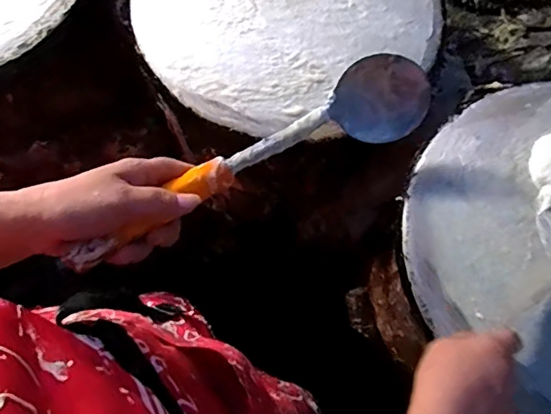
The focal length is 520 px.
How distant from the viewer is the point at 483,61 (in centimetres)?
85.3

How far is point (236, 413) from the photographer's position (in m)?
0.523

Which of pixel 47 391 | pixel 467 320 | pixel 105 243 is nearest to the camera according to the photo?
pixel 47 391

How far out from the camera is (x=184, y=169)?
1.388ft

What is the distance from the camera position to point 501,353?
0.437 meters

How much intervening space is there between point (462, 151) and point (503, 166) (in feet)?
0.147

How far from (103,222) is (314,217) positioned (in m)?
0.672

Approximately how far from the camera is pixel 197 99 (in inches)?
23.36

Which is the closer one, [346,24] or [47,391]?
[47,391]

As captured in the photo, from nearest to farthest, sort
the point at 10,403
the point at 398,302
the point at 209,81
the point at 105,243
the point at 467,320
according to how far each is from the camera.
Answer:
1. the point at 10,403
2. the point at 105,243
3. the point at 467,320
4. the point at 209,81
5. the point at 398,302

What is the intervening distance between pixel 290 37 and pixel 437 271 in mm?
312

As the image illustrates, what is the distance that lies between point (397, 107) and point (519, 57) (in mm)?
433

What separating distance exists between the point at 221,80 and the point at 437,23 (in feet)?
0.905

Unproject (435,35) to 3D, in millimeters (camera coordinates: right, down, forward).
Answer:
(195, -208, 637)

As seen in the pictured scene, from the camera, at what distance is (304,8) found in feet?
2.039

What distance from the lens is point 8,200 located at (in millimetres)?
351

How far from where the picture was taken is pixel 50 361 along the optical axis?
29.1cm

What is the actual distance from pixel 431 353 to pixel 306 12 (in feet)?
1.335

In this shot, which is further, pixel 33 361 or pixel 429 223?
pixel 429 223

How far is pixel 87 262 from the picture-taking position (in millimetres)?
367

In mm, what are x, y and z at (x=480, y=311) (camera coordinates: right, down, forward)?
(204, 104, 519)

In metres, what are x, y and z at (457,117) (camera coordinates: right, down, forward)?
(0.206, -0.102, 0.591)

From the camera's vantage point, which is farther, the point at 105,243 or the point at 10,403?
the point at 105,243
